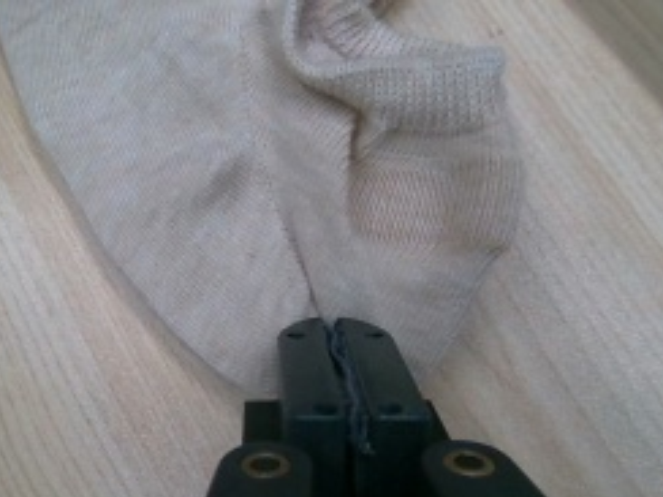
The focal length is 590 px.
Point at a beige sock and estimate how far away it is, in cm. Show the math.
Position in the image: (278, 142)
Endpoints: (74, 195), (517, 195)
Size in pixels = 517 - 74 = 443 px
True size: about 8.9 cm
Distance from the camera = focal length * true size / size in pixels = 590 * 8.9 / 443 = 11.9 cm
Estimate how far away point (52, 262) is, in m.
0.122
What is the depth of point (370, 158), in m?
0.117
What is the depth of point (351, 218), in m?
0.117
